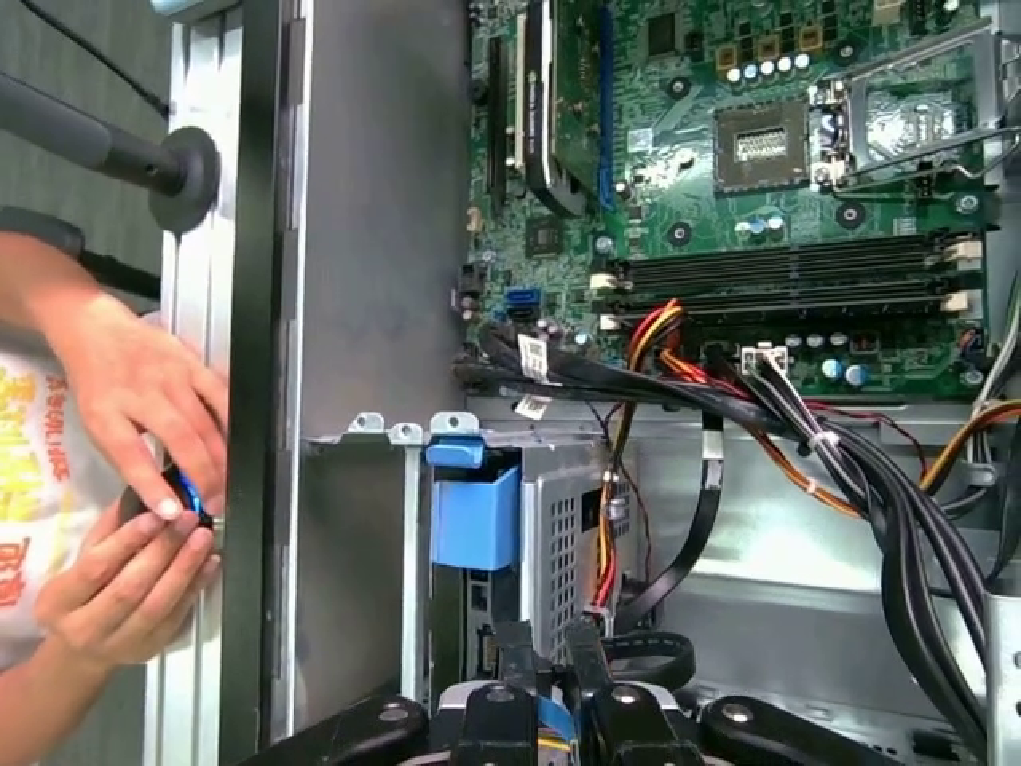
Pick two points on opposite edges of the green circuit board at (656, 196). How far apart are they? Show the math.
True span ≈ 24.3 cm
Opposite edges: (471, 193), (985, 202)
Span in pixels = √((985 - 471)² + (202 - 193)²) = 514 px
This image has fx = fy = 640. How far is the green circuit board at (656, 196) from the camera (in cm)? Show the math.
Depth = focal length × true span / span in pixels = 640 × 24.3 / 514 = 30.3 cm
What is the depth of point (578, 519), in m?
0.242
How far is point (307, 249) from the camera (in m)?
0.219
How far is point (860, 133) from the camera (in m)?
0.271
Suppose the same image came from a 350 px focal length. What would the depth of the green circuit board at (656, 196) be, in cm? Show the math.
Depth = focal length × true span / span in pixels = 350 × 24.3 / 514 = 16.5 cm
